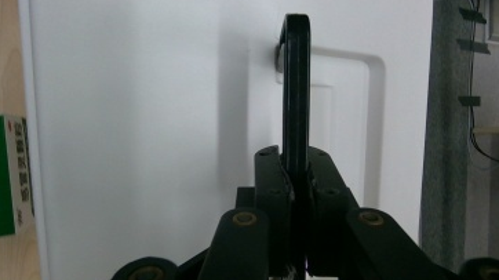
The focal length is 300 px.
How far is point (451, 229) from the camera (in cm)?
131.4
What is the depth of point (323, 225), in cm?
7.7
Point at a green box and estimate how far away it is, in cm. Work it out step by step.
Position in the image: (3, 193)
Edge pixels: (4, 116), (4, 235)
Span in the image = 235 - 116 = 119 px
Physical span ≈ 8.2 cm
Distance from the camera = focal length × physical span / span in the image = 300 × 8.2 / 119 = 20.7 cm
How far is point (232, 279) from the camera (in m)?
0.054
